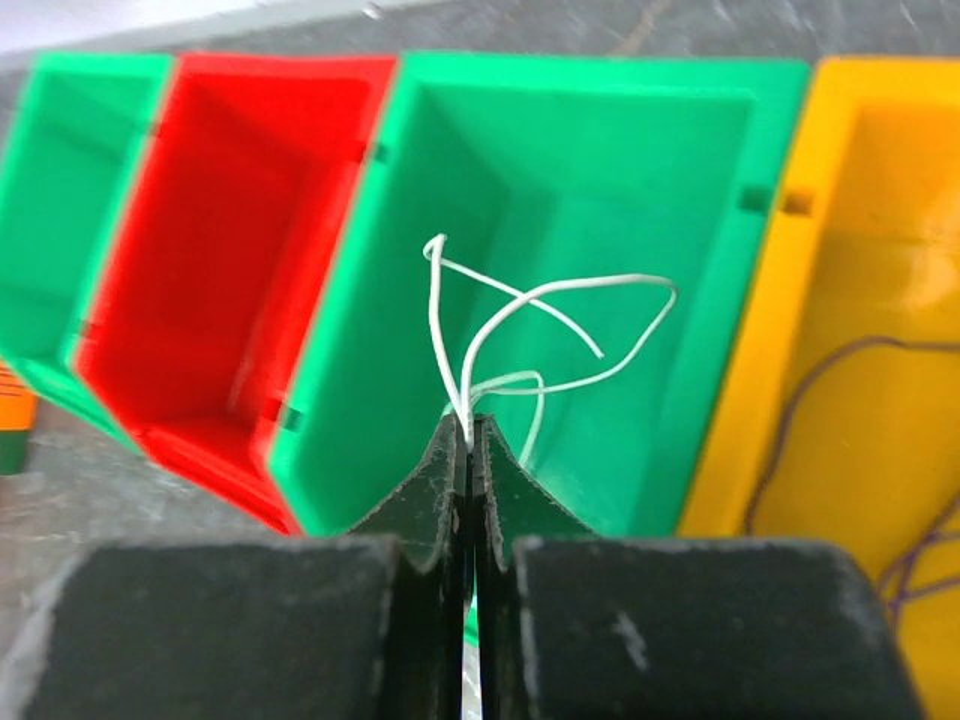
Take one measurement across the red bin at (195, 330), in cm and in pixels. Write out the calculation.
Physical span ≈ 17.9 cm
Opposite edges: (181, 474), (267, 59)
Span in the image = √((267 - 181)² + (474 - 59)²) = 424 px
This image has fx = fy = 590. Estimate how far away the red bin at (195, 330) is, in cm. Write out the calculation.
Distance = focal length × physical span / span in the image = 590 × 17.9 / 424 = 24.9 cm
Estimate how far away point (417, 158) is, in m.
0.194
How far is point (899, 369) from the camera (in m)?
0.179
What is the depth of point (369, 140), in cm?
19.0
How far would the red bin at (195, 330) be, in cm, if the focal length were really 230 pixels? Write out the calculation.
Distance = focal length × physical span / span in the image = 230 × 17.9 / 424 = 9.7 cm
